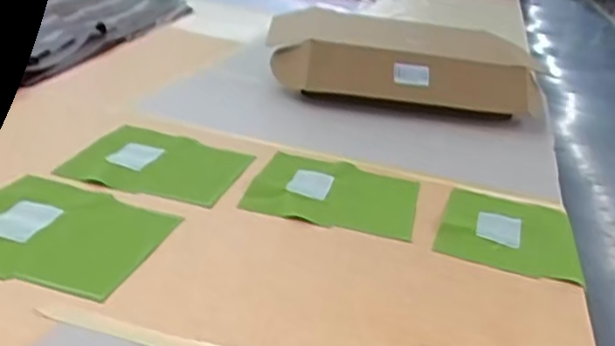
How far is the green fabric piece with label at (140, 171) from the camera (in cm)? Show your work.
Edges: (53, 172), (253, 157)
True size ≈ 20.8 cm
Size in the image = sqrt((253 - 53)^2 + (172 - 157)^2) = 201 px
Focal length ≈ 650 px
Depth = focal length * true size / size in the image = 650 * 20.8 / 201 = 67.3 cm
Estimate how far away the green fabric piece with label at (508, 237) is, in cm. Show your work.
Edges: (433, 245), (583, 276)
True size ≈ 15.0 cm
Size in the image = sqrt((583 - 433)^2 + (276 - 245)^2) = 153 px
Depth = focal length * true size / size in the image = 650 * 15.0 / 153 = 63.7 cm
